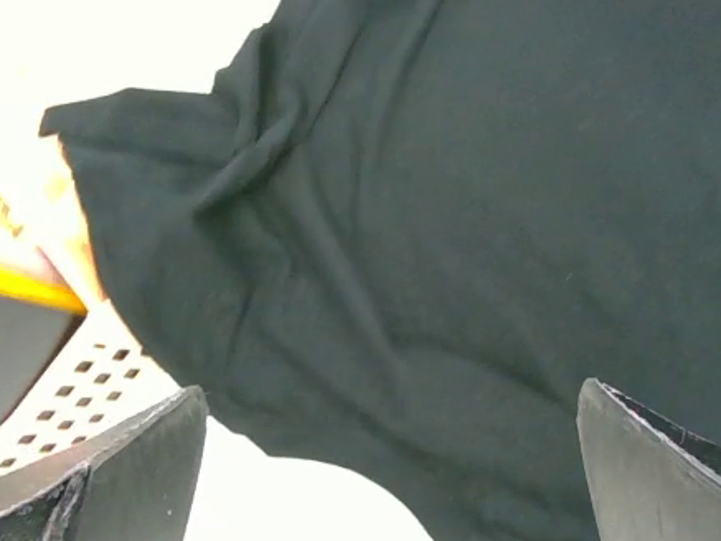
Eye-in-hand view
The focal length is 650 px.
Of the surface at <606, 396> and the surface at <155, 183>, the one in front from the camera's view is the surface at <606, 396>.
Between the surface at <606, 396> and the surface at <55, 208>, the distance is 0.39 m.
Between the surface at <155, 183> and the surface at <117, 0>, the distance is 0.26 m.
The surface at <611, 4> lies at roughly 0.40 m from the camera.
Looking at the surface at <117, 0> and the surface at <55, 373>, what sits nearer the lens is the surface at <55, 373>.
The range from the camera to the surface at <636, 500> is 0.11 m.
